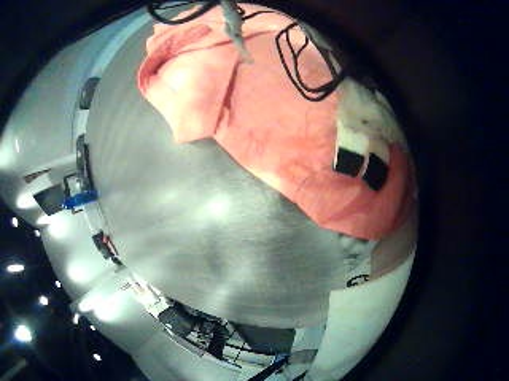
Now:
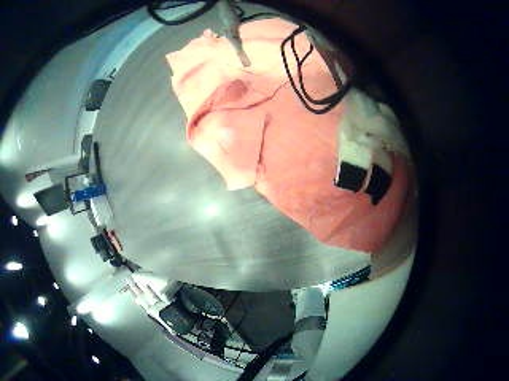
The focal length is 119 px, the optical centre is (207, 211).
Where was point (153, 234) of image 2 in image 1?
[141, 249]
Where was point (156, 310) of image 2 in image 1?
[156, 310]
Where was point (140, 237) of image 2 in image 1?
[131, 249]
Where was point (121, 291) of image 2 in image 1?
[123, 288]
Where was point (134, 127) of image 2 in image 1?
[114, 128]
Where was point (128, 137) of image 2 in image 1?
[109, 139]
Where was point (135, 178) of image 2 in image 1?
[118, 187]
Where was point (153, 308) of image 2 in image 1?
[153, 308]
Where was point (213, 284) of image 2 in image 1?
[207, 310]
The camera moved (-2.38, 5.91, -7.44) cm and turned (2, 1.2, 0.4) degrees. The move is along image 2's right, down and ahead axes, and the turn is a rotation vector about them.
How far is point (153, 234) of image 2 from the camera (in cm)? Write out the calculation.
In image 1: (141, 249)
Lens distortion: too large to triangulate
Estimated depth: about 43.1 cm
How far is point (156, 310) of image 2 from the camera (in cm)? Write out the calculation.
In image 1: (156, 310)
Lens distortion: too large to triangulate
Estimated depth: about 158.1 cm
